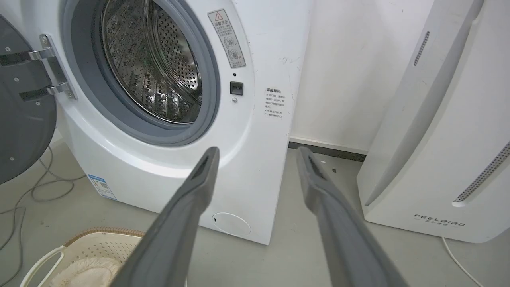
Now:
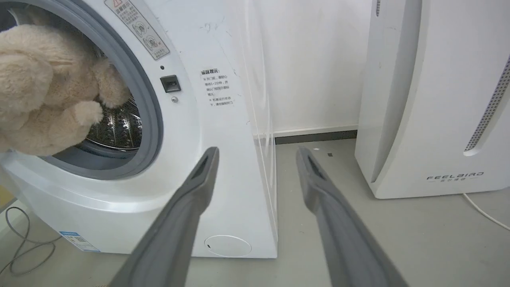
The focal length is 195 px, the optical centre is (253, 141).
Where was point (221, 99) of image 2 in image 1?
[274, 112]
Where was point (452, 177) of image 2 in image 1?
[436, 220]
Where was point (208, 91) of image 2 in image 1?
[266, 104]
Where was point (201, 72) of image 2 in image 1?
[267, 89]
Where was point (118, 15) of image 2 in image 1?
[215, 27]
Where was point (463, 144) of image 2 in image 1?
[453, 196]
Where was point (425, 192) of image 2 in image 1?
[409, 226]
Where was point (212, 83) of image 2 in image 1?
[272, 99]
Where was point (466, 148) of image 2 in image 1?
[455, 199]
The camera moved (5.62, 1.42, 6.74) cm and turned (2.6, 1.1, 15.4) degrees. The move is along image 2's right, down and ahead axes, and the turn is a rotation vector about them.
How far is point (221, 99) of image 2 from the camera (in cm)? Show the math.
In image 1: (274, 112)
Lens distortion: small
Without the rotation = (274, 112) rotated by (-2.6, -1.1, -15.4) degrees = (263, 117)
Disparity in x = 263 − 221 = 42 px
Pixels from centre = 263 − 253 = 10 px
Depth = (focal length × move right − pixels from centre × move ahead) ÷ disparity = (195 × 5.62 − 10 × 6.74) ÷ 42 = (1095.9 − 67.4) ÷ 42 = 1028.5 ÷ 42 = 24.5 cm
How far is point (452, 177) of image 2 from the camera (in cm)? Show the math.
In image 1: (436, 220)
Lens distortion: too large to triangulate
Depth by eye ≈ 49.4 cm
